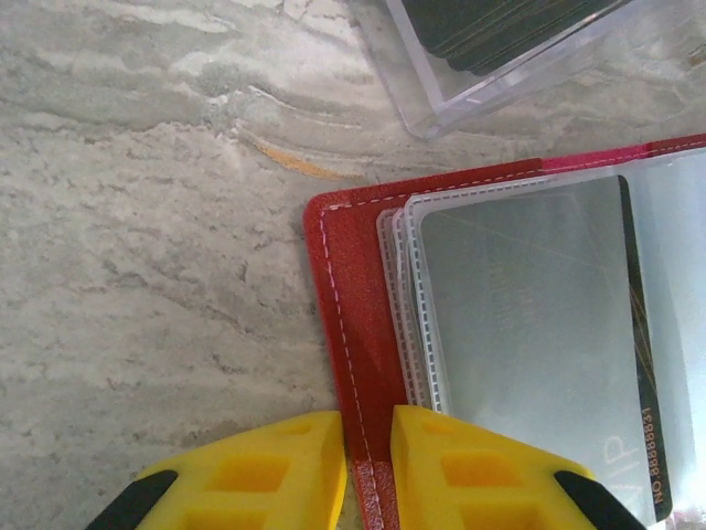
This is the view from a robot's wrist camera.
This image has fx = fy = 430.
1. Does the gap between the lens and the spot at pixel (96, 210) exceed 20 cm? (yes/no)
No.
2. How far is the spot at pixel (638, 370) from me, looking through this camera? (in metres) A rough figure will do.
I'd say 0.11 m.
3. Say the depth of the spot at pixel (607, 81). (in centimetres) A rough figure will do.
About 12 cm from the camera.
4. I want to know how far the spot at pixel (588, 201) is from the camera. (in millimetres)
Roughly 108 mm.
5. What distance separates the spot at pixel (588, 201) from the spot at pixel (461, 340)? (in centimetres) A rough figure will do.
About 5 cm, straight-line.
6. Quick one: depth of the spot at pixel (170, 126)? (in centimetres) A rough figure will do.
Somewhere near 8 cm.
